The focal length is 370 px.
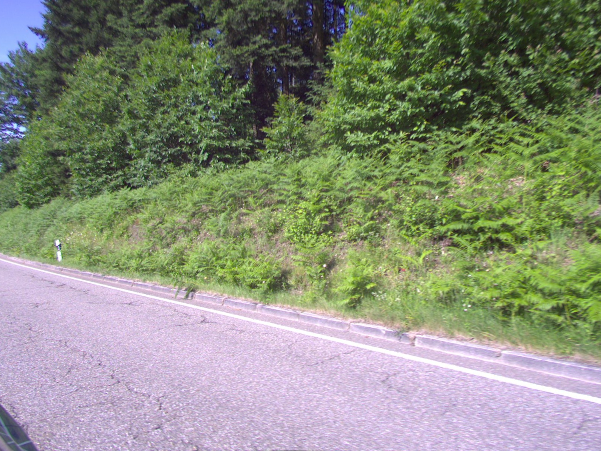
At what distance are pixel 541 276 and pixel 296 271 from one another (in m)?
4.26

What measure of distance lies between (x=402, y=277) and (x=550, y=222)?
221cm

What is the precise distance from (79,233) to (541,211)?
18.9m

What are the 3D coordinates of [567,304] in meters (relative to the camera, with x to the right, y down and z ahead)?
(2.99, 0.86, 4.28)

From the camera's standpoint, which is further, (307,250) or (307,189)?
(307,189)

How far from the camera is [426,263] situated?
20.2 ft

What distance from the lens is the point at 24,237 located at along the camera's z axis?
76.7ft

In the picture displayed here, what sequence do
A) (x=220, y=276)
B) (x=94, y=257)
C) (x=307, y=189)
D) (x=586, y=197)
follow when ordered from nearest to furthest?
1. (x=586, y=197)
2. (x=220, y=276)
3. (x=307, y=189)
4. (x=94, y=257)

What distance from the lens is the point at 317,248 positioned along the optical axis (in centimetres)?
748

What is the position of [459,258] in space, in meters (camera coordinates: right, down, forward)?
(2.16, 0.44, 5.15)

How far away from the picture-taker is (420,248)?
6.40 m

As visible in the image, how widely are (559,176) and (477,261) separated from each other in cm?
196

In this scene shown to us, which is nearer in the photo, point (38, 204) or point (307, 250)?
point (307, 250)

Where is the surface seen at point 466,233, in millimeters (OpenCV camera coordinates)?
(2581, 130, 5910)

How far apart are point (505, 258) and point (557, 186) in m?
1.31

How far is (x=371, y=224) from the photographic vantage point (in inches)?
291

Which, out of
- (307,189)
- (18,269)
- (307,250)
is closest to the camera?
(307,250)

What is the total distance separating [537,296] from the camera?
15.1ft

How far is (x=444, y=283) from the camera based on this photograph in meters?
5.59

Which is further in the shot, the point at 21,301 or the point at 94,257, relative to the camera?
the point at 94,257

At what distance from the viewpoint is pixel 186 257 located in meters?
9.94

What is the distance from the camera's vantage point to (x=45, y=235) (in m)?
21.4

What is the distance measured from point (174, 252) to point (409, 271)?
7.35 metres
